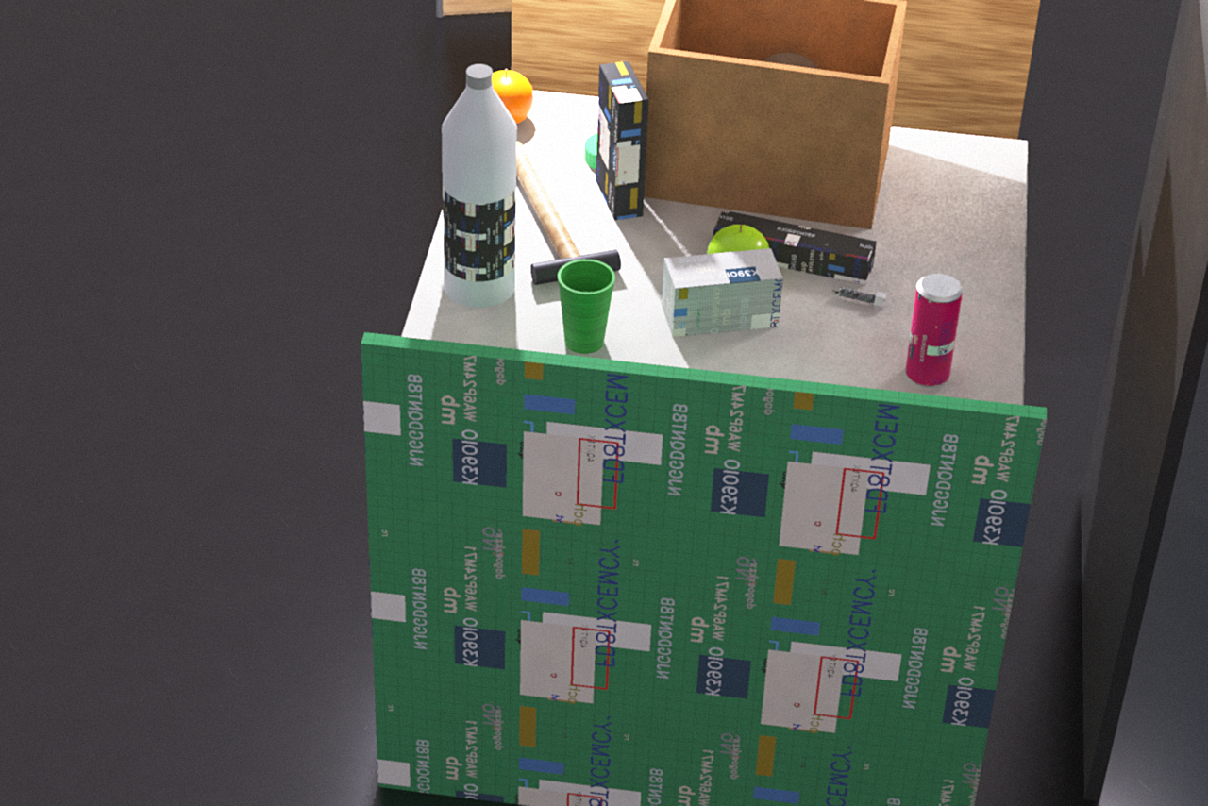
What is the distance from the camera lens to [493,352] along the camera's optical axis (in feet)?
9.288

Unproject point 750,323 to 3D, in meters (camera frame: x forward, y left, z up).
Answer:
(3.061, -0.177, 0.096)

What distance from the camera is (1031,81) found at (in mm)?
4676

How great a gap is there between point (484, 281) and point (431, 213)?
125.8cm

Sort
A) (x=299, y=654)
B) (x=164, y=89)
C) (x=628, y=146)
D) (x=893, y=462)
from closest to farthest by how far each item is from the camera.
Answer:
(x=893, y=462) → (x=628, y=146) → (x=299, y=654) → (x=164, y=89)

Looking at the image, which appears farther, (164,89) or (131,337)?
(164,89)

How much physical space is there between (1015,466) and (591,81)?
1230mm

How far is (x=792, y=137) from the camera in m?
3.171

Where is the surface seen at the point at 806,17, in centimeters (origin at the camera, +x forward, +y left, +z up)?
(327.6, -26.2, 49.9)

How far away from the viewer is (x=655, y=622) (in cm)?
305.1

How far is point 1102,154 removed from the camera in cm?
449.9

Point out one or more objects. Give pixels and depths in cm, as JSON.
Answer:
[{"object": "bottle", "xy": [479, 195], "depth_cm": 297.8}, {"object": "hammer", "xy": [553, 226], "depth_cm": 317.7}]

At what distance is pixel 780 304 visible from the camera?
3051 millimetres

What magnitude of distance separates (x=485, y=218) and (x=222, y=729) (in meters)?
0.843

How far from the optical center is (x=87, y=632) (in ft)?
11.519

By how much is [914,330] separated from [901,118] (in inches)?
35.14

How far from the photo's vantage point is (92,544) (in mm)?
3648

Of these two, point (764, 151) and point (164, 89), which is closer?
point (764, 151)
